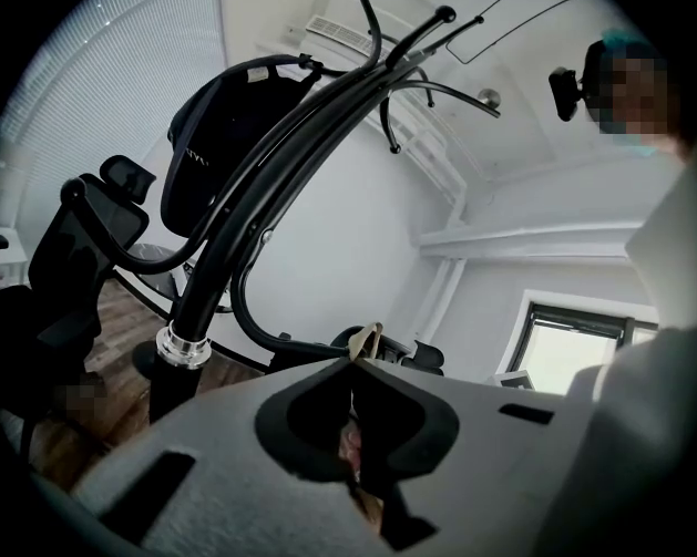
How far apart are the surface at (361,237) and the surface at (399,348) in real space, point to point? 1.27 metres.
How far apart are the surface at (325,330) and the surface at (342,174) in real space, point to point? 1.61 metres.
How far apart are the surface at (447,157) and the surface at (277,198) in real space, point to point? 2.08 metres.
